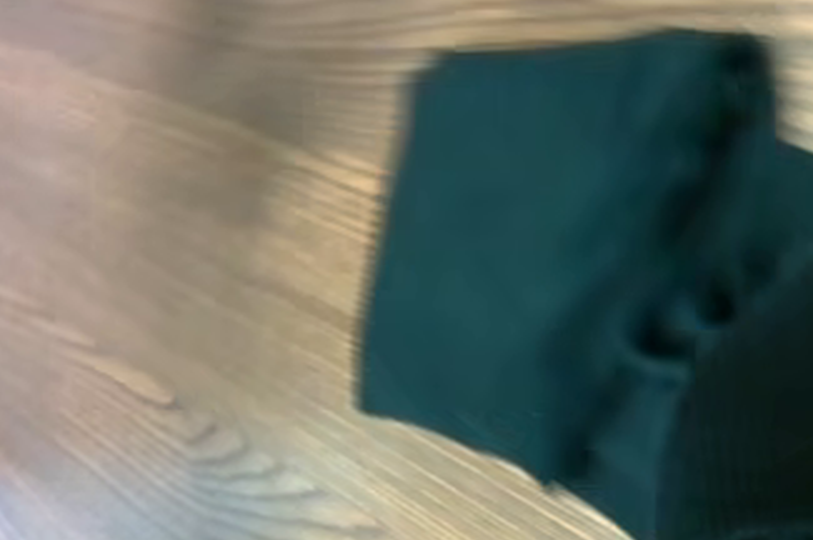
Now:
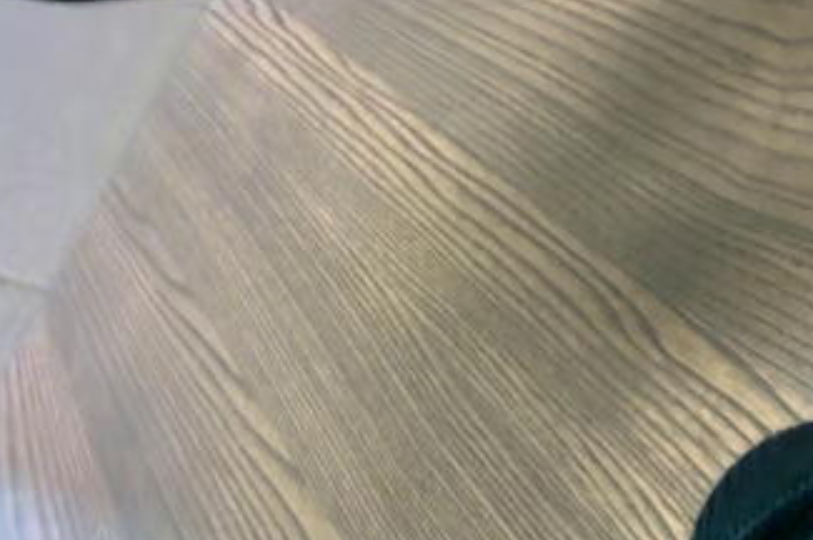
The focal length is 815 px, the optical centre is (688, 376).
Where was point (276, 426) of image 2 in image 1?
[77, 329]
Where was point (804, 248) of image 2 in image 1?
[314, 63]
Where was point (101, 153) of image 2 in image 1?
out of view
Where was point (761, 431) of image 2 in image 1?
[325, 181]
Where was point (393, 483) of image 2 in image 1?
[159, 322]
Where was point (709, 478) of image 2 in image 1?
[310, 221]
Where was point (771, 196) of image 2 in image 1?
[290, 38]
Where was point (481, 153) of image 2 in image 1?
[129, 80]
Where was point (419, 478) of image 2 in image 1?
[171, 310]
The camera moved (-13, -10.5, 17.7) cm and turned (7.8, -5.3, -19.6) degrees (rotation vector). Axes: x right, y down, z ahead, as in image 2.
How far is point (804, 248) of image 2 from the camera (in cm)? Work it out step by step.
Same point in image 1: (314, 63)
Lens distortion: small
Without the rotation = (314, 63) rotated by (-7.8, 5.3, 19.6) degrees = (513, 105)
Shift in x = 513 - 804 = -291 px
Pixels from centre = 513 - 688 = -175 px
Depth = (focal length × move right - pixels from centre × move ahead) / shift = (815 × (-13) - (-175) × 17.7) / (-291) = (-10595 - (-3097.5)) / (-291) = -7497.5 / (-291) = 25.8 cm
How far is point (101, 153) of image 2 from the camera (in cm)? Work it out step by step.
Same point in image 1: out of view, so can't triangulate
Depth by eye ≈ 59.2 cm
